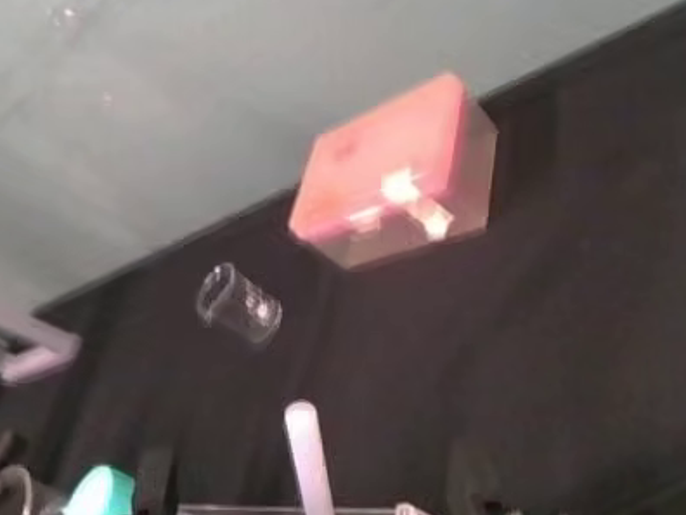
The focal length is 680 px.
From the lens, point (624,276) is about 0.325 m away.
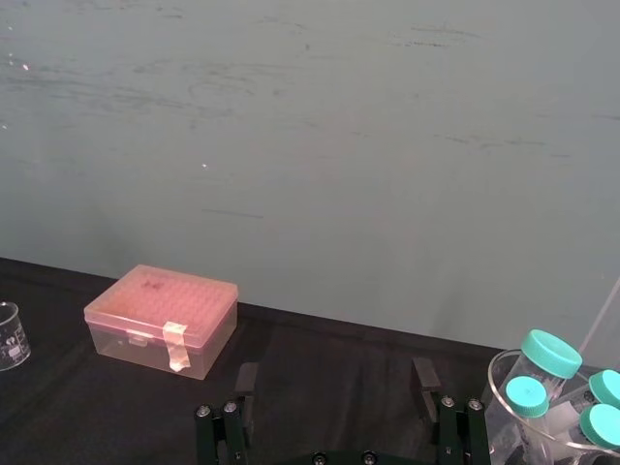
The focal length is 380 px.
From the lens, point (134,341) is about 0.336 m away.
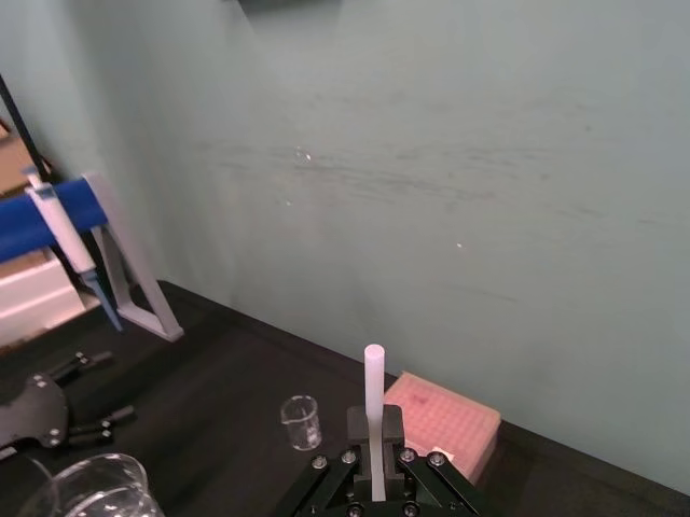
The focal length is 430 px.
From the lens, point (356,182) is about 0.817 m away.
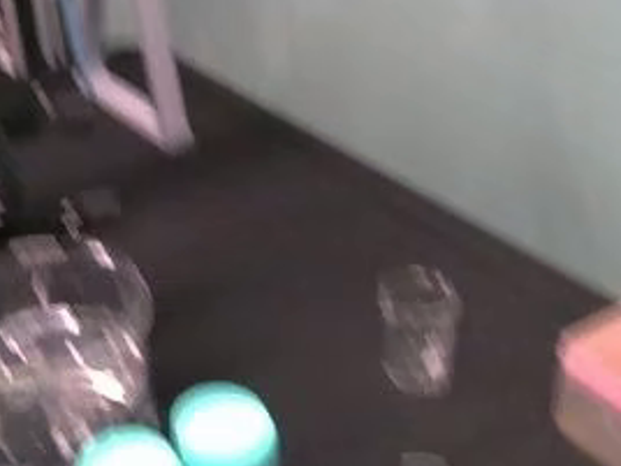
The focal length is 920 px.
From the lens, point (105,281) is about 0.415 m away.
